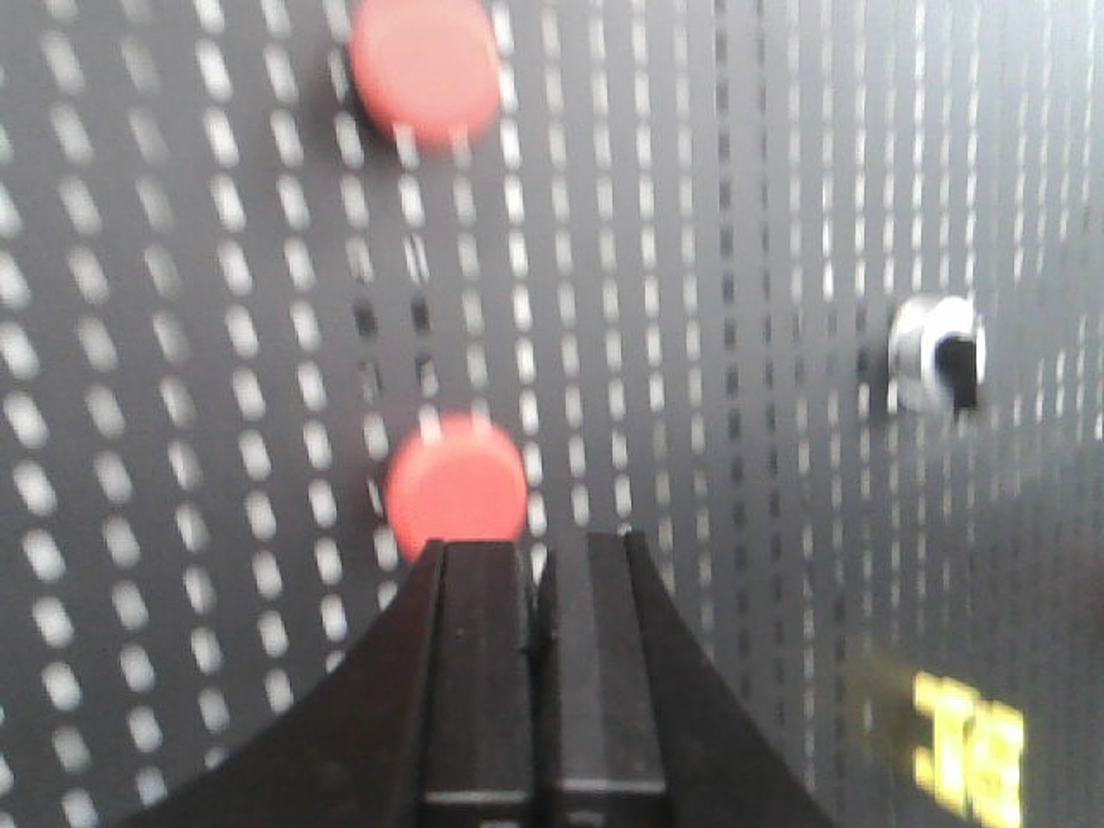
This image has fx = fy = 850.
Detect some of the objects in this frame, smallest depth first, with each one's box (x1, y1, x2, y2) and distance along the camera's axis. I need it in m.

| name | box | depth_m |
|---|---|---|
| red round button | [350, 0, 500, 148] | 0.207 |
| red round button | [385, 414, 528, 561] | 0.227 |
| gray perforated panel | [0, 0, 1104, 828] | 0.308 |

